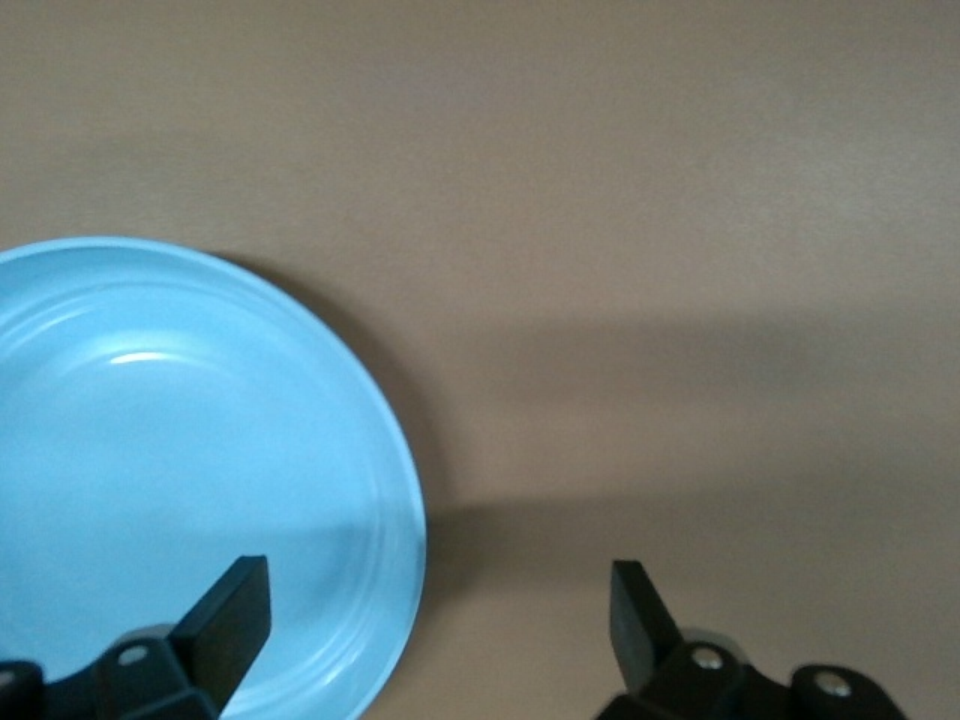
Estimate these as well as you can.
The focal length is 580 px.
**Question:** What left-right shift would put the TCP in line with the blue plate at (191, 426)?
**Answer:** left 3.7 inches

**Question:** Compute the depth of the blue plate in camera coordinates.
**Answer:** 8.2 inches

**Question:** Check the wrist cam and decide if the hand goes up or down to aim at the blue plate.
**Answer:** up

